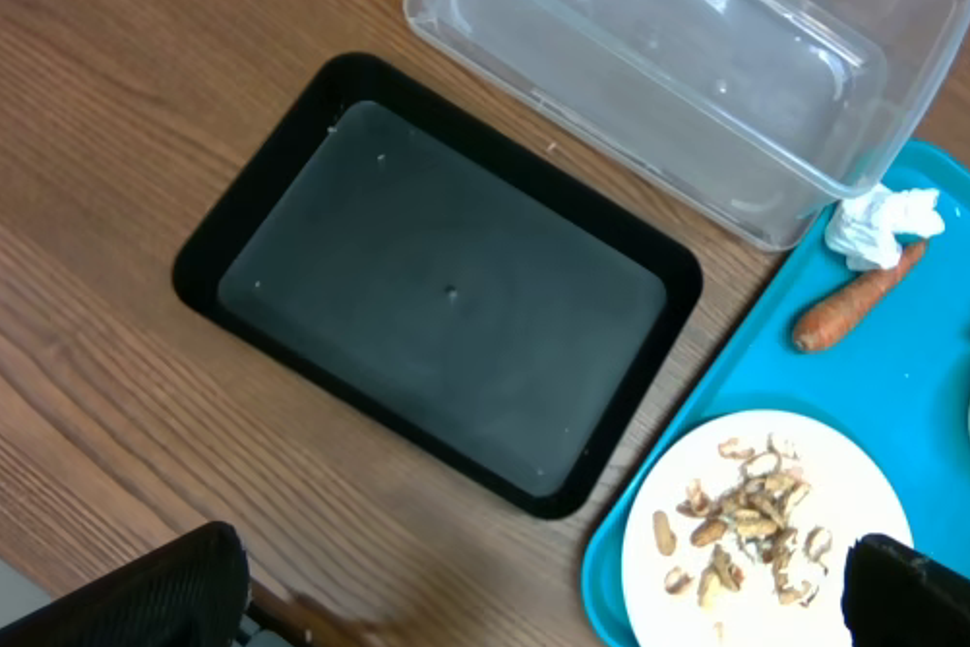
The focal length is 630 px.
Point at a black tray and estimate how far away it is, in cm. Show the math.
Position in the image: (401, 254)
Opposite edges: (250, 163), (638, 398)
Size in the image = √((638 - 250)² + (398 - 163)²) = 454 px
Actual size ≈ 27.5 cm
Distance from the camera = focal length · actual size / size in the image = 630 · 27.5 / 454 = 38.2 cm
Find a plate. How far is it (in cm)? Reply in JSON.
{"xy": [792, 636], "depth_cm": 38.3}
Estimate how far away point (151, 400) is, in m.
0.367
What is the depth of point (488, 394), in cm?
39.2
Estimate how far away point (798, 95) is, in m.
0.456
